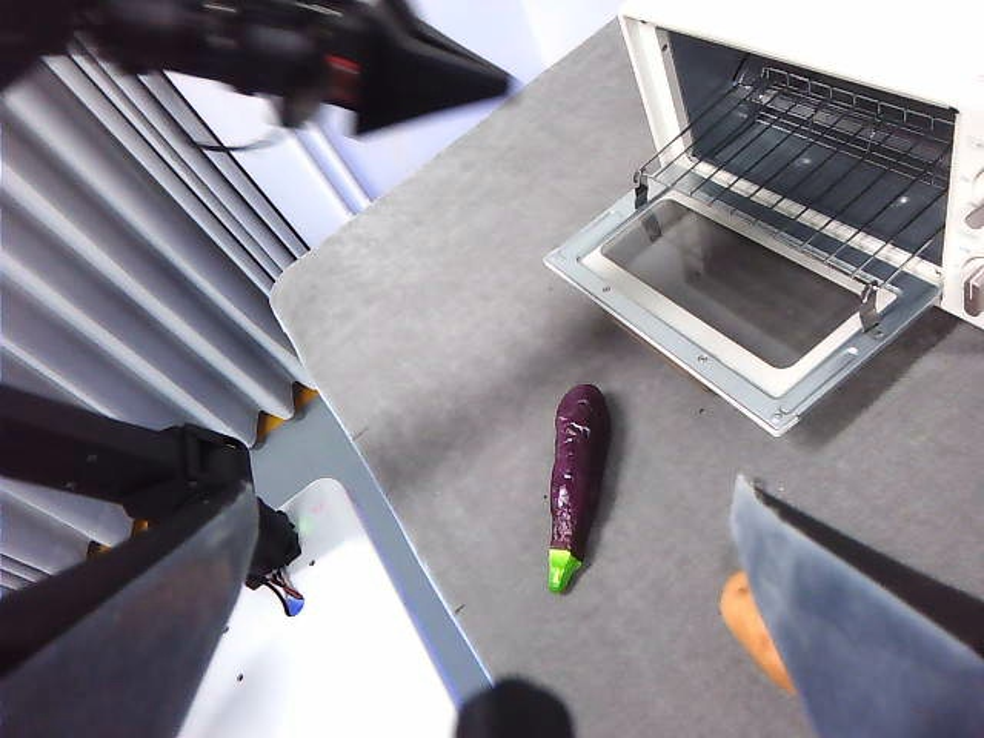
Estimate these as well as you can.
fingertips to the eggplant at (577, 475) along approach axis:
36 centimeters
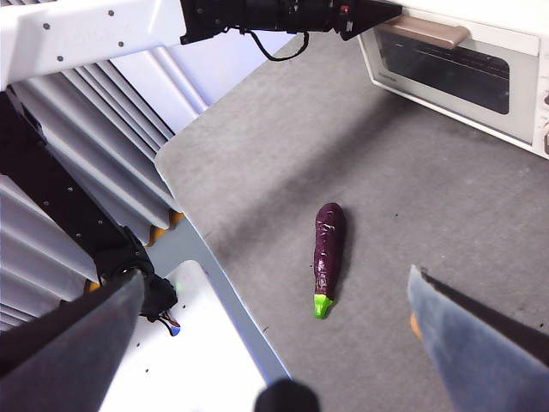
fingertips to the eggplant at (328, 252) along approach axis:
37 centimeters
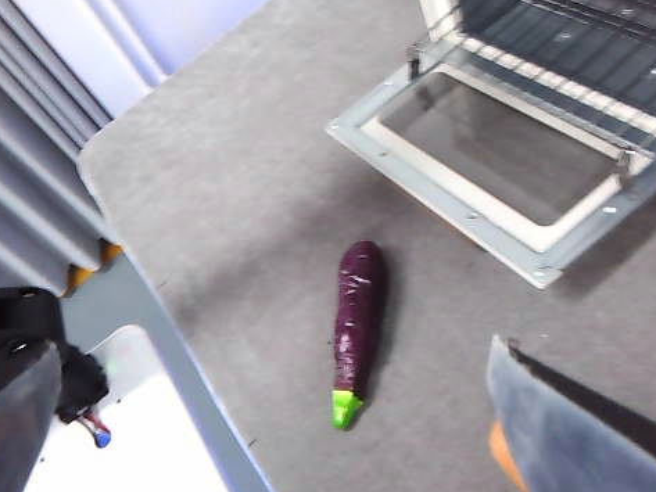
fingertips to the dark purple eggplant at (357, 318) along approach axis:
36 centimeters
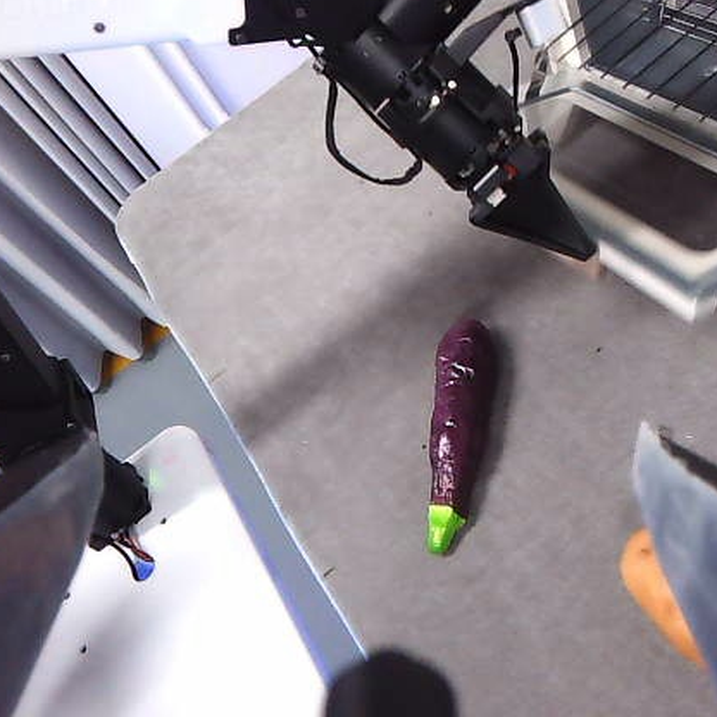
fingertips to the eggplant at (455, 430) along approach axis:
35 centimeters
